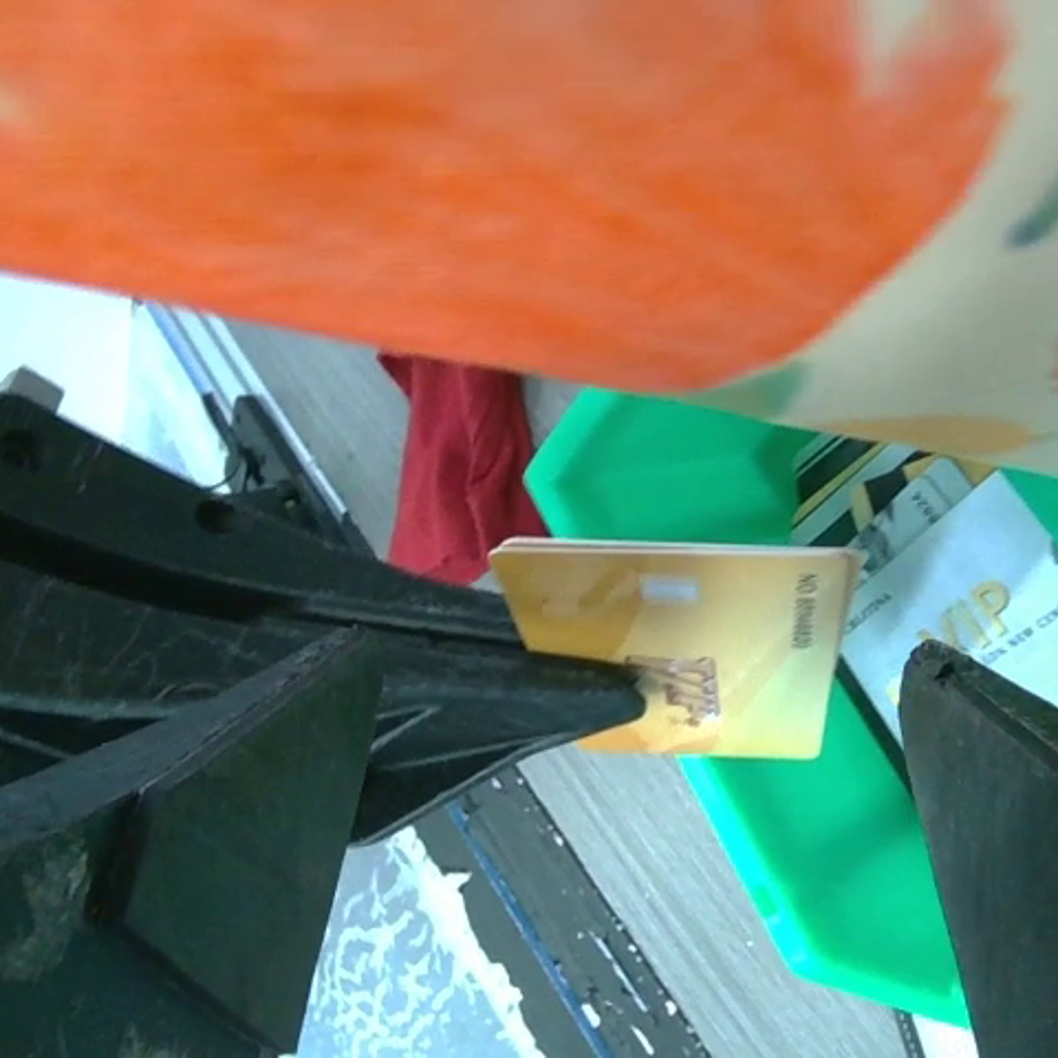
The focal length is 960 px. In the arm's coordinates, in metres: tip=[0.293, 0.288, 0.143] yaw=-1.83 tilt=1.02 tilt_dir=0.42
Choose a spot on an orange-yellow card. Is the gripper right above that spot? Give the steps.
Orange-yellow card: pixel (721, 618)
Spot straight below the gripper: (730, 631)
Offset right in the picture ≈ 0.001 m
Offset up in the picture ≈ 0.003 m
Picture right, in the arm's axes = (cos(yaw), sin(yaw)) = (cos(-1.83), sin(-1.83)) = (-0.256, -0.967)
Picture up, in the arm's axes = (-sin(yaw), cos(yaw)) = (0.967, -0.256)
Move = offset right × picture right + offset up × picture up = 0.001 × (-0.256, -0.967) + 0.003 × (0.967, -0.256) = (0.003, -0.002) m
New position = tip + move = (0.293, 0.288) + (0.003, -0.002) = (0.296, 0.286) m
Length of the move = √(0.003² + (-0.002)²) = 0.004 m
Lined up (within 0.02 m)? 0.004 < 0.02, so yes
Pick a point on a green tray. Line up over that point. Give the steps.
Green tray: pixel (662, 472)
Spot straight below the gripper: (730, 631)
Offset right in the picture ≈ -0.065 m
Offset up in the picture ≈ 0.022 m
Picture right, in the arm's axes = (cos(yaw), sin(yaw)) = (cos(-1.83), sin(-1.83)) = (-0.256, -0.967)
Picture up, in the arm's axes = (-sin(yaw), cos(yaw)) = (0.967, -0.256)
Move = offset right × picture right + offset up × picture up = -0.065 × (-0.256, -0.967) + 0.022 × (0.967, -0.256) = (0.038, 0.057) m
New position = tip + move = (0.293, 0.288) + (0.038, 0.057) = (0.331, 0.345) m
Length of the move = √(0.038² + 0.057²) = 0.069 m
Already lined up (within 0.02 m)? 0.069 ≥ 0.02, so no
